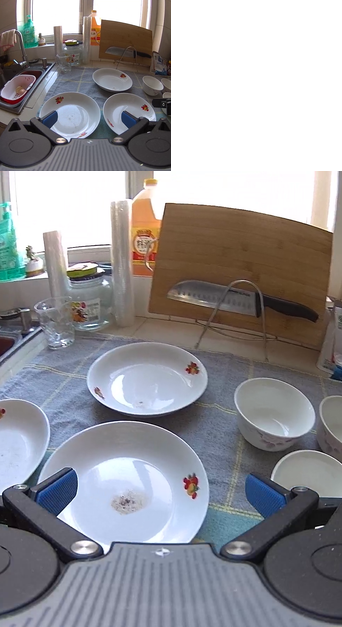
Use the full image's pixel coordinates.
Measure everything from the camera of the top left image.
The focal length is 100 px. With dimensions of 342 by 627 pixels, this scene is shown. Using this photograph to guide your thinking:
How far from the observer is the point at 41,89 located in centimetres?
41.2

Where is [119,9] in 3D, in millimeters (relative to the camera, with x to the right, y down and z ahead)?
(252, -592, 559)

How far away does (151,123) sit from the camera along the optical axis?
8.0cm

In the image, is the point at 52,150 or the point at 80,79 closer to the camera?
the point at 52,150

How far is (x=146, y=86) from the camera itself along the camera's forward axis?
1.172 feet

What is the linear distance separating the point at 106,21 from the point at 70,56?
321mm

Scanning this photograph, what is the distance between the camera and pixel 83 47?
1.876 ft

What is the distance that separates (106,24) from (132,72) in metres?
0.340

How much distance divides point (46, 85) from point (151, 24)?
85.2cm

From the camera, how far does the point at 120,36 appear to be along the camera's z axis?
51.5cm

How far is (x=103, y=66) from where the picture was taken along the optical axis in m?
0.603

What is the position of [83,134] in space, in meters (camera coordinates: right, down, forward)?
(-0.006, 0.127, 0.229)

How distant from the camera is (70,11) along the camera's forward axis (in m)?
0.610

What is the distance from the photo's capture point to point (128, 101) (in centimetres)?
33.2

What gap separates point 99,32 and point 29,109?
574mm

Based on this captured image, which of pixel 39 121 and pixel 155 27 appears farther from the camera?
pixel 155 27

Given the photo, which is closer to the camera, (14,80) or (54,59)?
(14,80)
